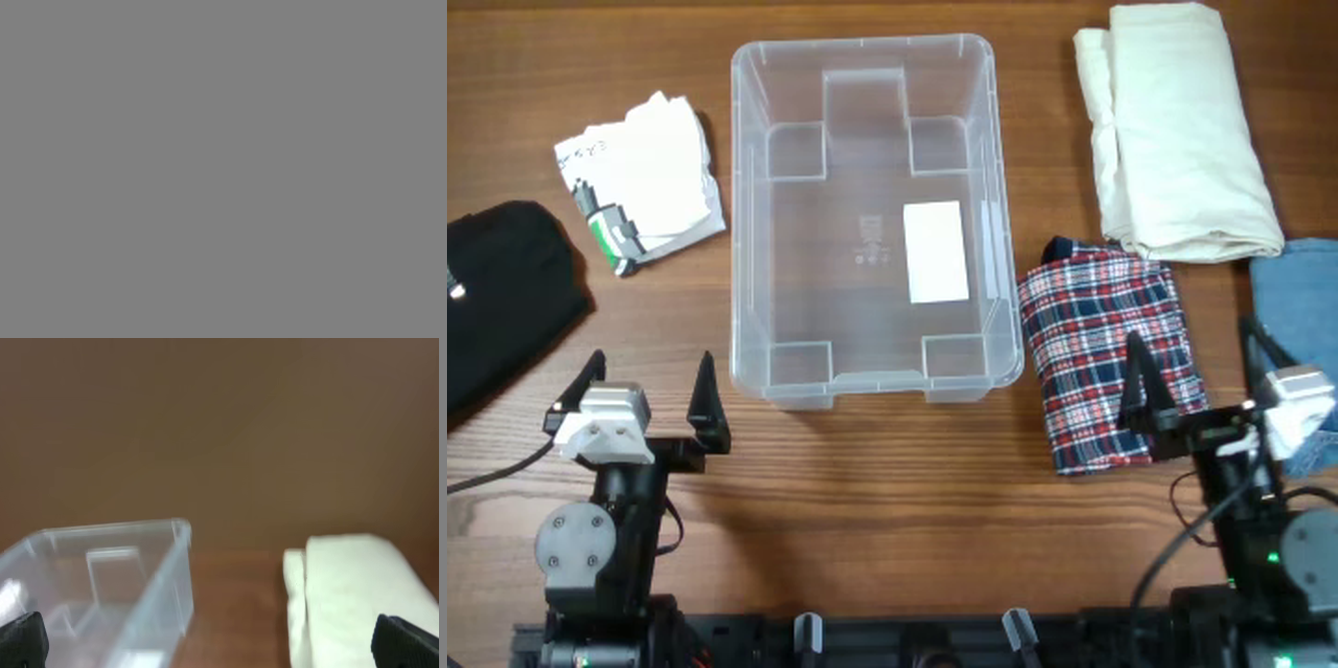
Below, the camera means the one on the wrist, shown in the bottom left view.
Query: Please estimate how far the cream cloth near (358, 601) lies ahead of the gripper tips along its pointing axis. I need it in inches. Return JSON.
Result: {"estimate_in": 10.2}
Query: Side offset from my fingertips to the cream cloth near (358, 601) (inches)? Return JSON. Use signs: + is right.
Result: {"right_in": 6.7}
